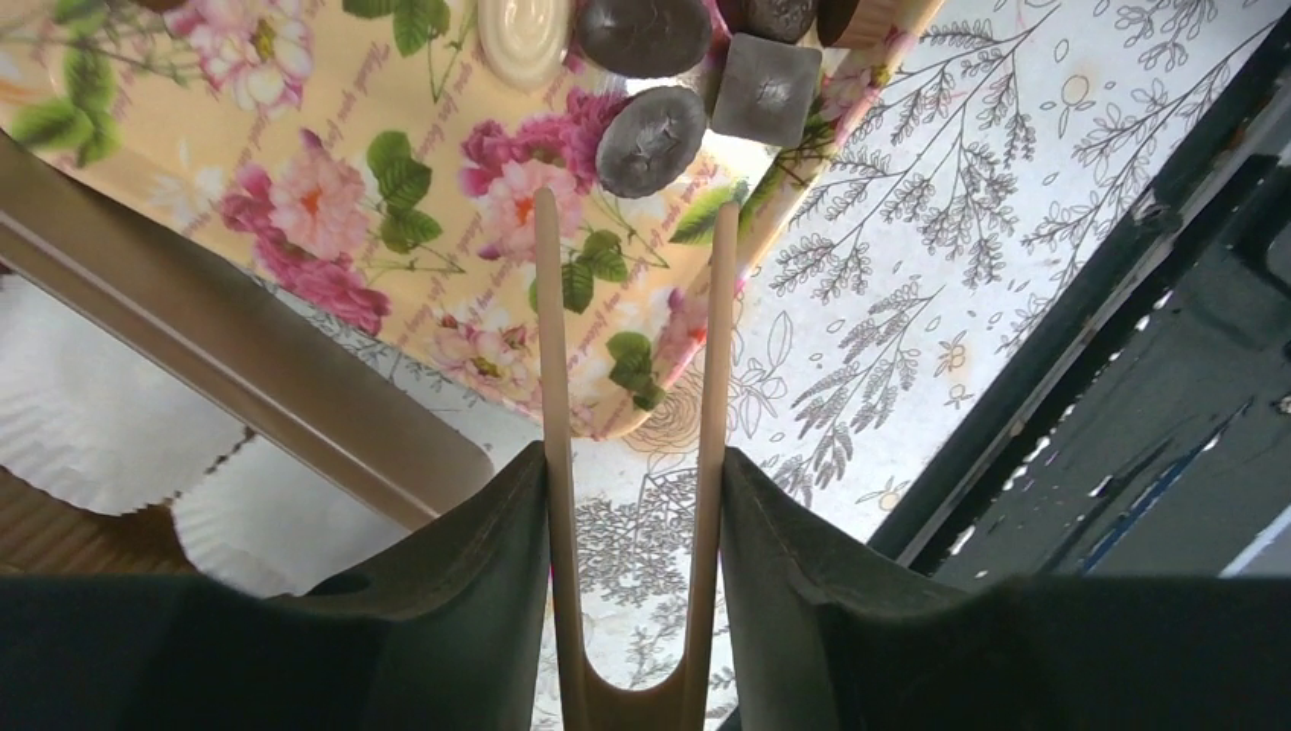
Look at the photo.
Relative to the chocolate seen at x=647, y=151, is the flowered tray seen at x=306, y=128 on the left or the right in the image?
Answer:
left
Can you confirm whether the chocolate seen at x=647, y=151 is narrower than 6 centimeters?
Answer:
yes
